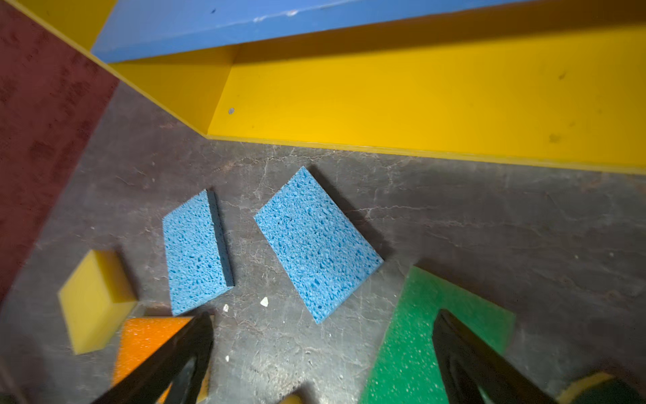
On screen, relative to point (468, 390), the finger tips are higher.
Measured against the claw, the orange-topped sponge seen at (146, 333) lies left.
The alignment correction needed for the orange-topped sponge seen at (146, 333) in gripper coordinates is 18.7 centimeters to the left and 15.0 centimeters down.
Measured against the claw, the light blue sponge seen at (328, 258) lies right.
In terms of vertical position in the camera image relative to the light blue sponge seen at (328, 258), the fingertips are further down.
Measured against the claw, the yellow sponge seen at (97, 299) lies left.
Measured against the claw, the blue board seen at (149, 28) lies left.
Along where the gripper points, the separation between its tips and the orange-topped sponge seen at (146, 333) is 10.0 centimeters.
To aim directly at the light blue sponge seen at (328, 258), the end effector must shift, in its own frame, down.
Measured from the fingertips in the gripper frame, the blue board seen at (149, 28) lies 12.6 centimeters to the left, 11.7 centimeters up and 14.7 centimeters forward.
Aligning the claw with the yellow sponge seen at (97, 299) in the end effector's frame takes 26.7 centimeters to the left and 14.2 centimeters down.
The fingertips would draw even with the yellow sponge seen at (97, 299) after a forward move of 13.5 centimeters.
